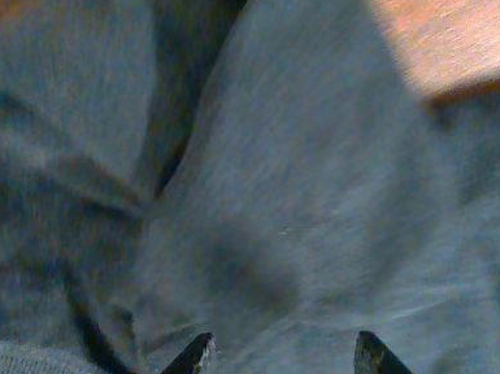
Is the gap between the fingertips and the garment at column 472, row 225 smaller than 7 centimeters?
No
